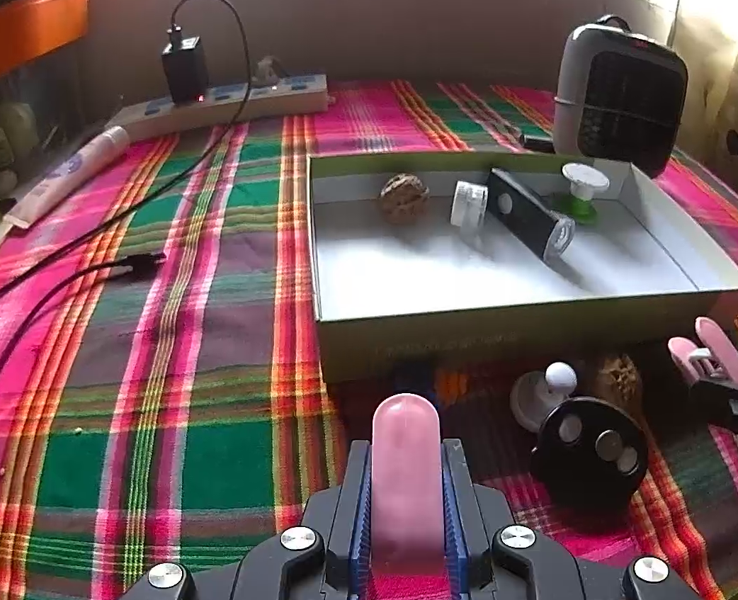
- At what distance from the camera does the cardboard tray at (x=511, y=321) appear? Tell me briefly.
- Estimated at 16.5 cm.
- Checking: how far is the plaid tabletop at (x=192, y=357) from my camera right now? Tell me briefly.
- I'd estimate 19.0 cm.
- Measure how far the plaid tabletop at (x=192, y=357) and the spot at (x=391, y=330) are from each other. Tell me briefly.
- It's about 9.6 cm.
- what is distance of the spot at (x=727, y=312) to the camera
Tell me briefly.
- It's about 18.6 cm away.
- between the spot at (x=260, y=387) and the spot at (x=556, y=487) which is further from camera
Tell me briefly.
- The spot at (x=260, y=387) is further.
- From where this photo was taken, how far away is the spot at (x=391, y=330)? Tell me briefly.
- It's roughly 15.9 cm from the lens.
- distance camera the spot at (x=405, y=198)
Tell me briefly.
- Depth: 24.8 cm.
